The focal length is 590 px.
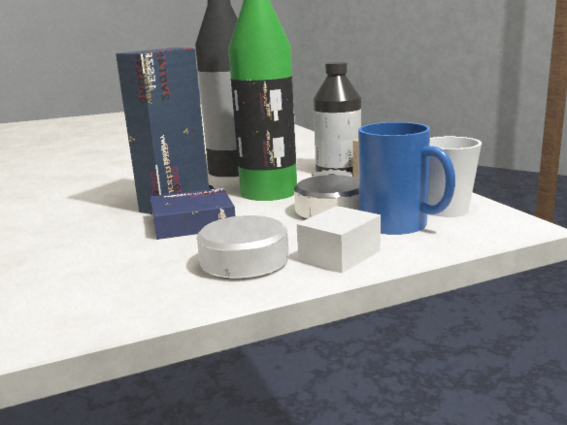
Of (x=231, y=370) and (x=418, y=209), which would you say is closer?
(x=418, y=209)

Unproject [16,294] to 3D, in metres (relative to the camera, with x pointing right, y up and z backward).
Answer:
(-0.234, -0.072, -0.533)

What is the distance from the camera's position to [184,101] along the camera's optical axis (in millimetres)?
726

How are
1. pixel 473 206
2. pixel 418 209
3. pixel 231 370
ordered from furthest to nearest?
pixel 231 370 → pixel 473 206 → pixel 418 209

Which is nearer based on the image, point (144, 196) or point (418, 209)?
point (418, 209)

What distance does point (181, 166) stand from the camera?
73.4cm

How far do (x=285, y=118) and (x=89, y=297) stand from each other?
33.3 cm

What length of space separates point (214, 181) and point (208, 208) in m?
0.209

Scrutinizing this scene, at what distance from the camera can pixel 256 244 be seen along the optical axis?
0.524 m

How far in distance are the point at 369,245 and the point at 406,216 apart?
7.4 cm

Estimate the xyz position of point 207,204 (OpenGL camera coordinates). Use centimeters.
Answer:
(-8.4, 0.9, -66.4)

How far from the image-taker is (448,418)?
1470mm

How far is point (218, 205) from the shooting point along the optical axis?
2.158ft

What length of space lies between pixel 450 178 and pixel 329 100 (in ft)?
0.903

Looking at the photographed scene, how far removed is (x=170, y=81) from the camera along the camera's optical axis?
2.300ft

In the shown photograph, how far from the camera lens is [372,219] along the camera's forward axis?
0.557 meters

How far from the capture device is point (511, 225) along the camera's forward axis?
624 millimetres
